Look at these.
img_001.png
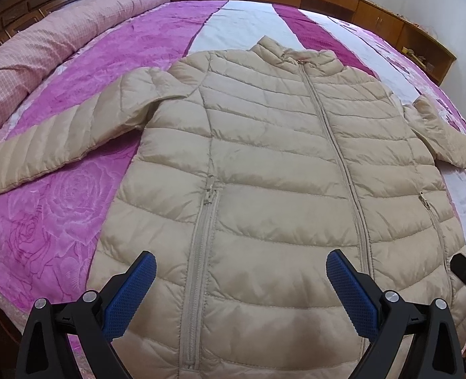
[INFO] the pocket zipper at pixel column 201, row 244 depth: 15 cm
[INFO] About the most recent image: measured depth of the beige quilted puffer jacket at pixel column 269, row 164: 19 cm
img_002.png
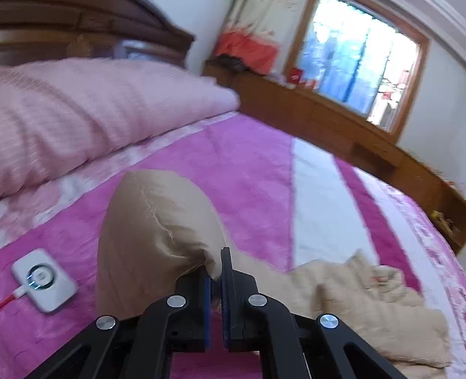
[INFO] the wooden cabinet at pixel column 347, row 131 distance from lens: 203 cm
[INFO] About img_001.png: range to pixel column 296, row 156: 20 cm
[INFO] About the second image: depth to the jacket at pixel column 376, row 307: 34 cm
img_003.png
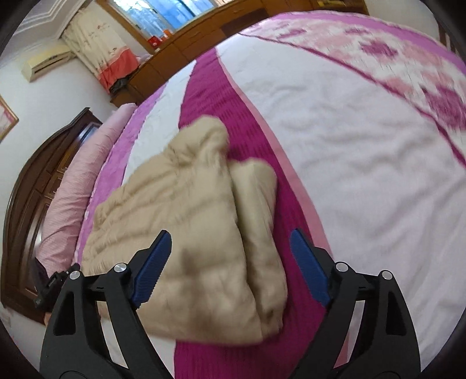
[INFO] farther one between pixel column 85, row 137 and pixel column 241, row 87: pixel column 85, row 137
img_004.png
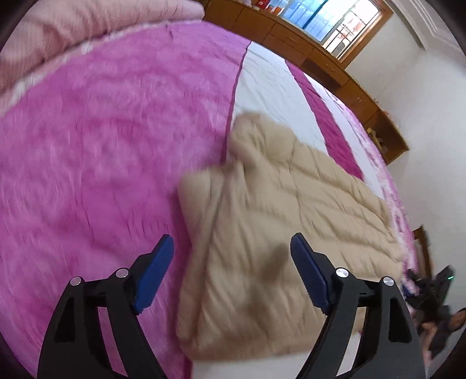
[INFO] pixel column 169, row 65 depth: 31 cm
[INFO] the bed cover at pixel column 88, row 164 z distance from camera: 15 cm
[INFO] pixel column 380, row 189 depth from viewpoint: 54 cm
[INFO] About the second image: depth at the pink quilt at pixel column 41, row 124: 29 cm
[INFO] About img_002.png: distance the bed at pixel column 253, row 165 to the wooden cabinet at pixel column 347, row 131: 170 cm
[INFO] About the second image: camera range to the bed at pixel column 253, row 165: 79 cm
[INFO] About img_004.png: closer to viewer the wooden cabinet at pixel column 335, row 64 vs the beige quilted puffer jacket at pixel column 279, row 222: the beige quilted puffer jacket
